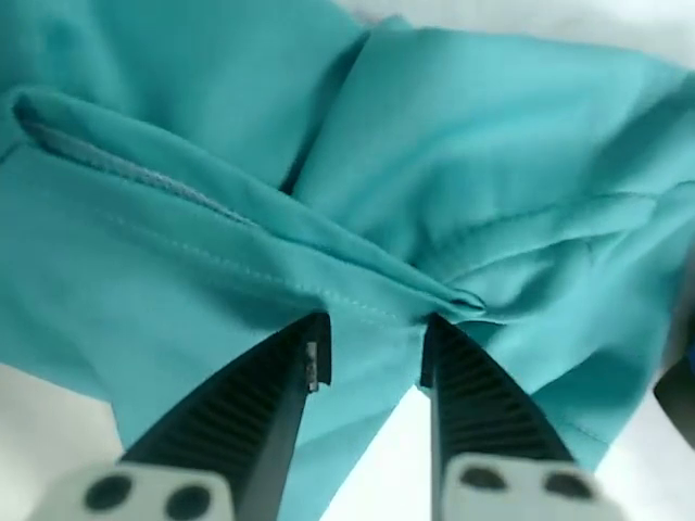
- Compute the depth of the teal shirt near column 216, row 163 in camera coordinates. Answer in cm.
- Somewhere near 11.6 cm.
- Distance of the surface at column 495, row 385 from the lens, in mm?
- About 99 mm from the camera.
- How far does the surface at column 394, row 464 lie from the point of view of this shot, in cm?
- Roughly 17.9 cm from the viewpoint.
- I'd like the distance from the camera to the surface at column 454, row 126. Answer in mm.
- 110 mm or so.
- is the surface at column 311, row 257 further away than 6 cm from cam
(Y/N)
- Y
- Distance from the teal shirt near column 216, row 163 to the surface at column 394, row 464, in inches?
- Roughly 5.0 in in a straight line.
